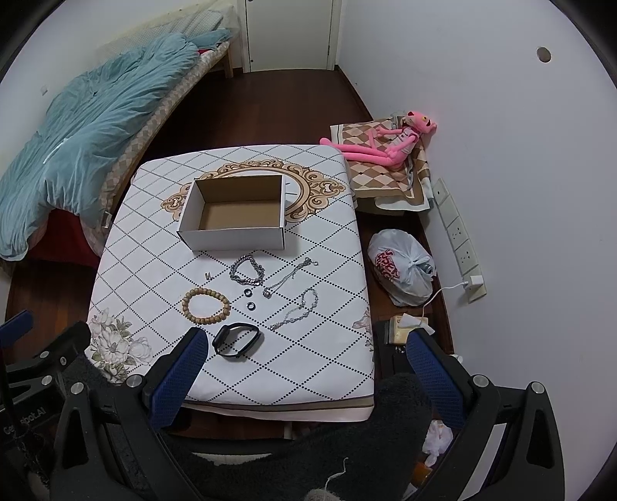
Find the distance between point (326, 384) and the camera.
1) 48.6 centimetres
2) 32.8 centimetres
2
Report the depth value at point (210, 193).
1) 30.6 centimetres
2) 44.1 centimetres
2
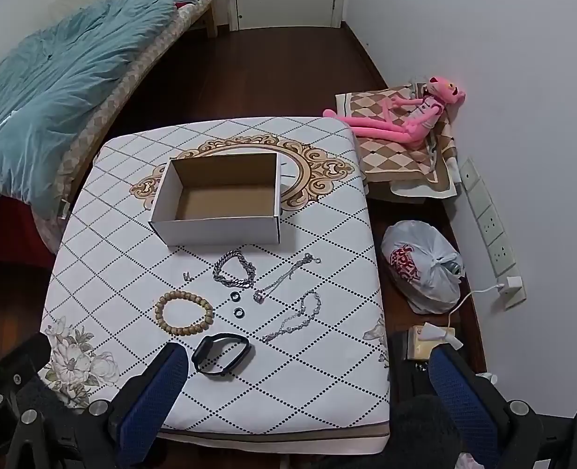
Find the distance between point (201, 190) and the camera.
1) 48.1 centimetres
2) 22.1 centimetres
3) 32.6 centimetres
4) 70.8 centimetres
1
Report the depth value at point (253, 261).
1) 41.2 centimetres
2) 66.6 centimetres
1
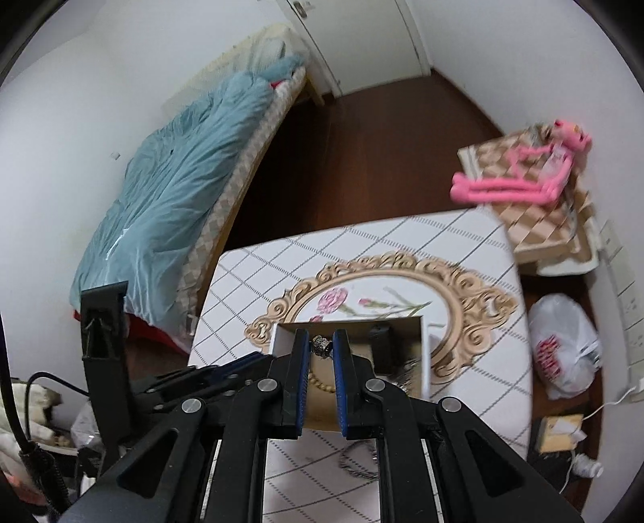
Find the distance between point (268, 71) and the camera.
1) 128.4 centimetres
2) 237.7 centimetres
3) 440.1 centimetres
1
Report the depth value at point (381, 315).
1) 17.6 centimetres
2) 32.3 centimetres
2
